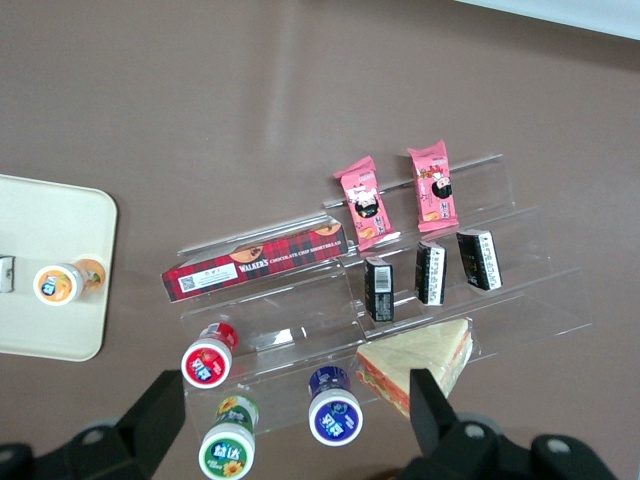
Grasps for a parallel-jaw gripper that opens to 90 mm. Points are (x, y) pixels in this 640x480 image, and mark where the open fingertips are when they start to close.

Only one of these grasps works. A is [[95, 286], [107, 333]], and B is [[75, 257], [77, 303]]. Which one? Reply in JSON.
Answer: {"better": "B", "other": "finger_hits_object"}

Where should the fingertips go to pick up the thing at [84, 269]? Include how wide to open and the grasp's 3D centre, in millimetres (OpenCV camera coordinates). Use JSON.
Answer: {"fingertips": [[59, 256], [78, 306]], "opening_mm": 74, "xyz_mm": [-357, 57, 534]}

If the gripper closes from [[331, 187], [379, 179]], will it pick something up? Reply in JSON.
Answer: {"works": true}

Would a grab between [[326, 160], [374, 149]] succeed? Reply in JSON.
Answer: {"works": false, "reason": "slips"}

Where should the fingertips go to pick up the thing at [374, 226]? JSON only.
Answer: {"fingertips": [[333, 188], [388, 211]]}

